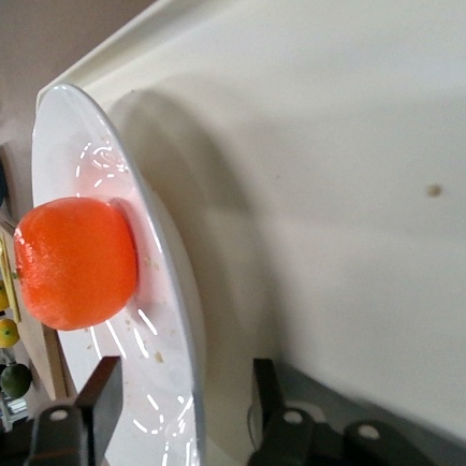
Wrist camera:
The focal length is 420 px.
Prompt: How much is the width of the orange near (76,261) (mm)?
Response: Maybe 57 millimetres.

Prompt: How distant is the white plate near (83,163) from the cream tray near (352,132) (mm)?
Response: Around 171 millimetres, point to point.

Prompt: How far off is the cream tray near (352,132) from whoever took this picture (mm)?
Response: I'd estimate 100 millimetres.

Prompt: Which is nearest the camera out of the orange near (76,261) and the white plate near (83,163)?
Response: The closer one is the orange.

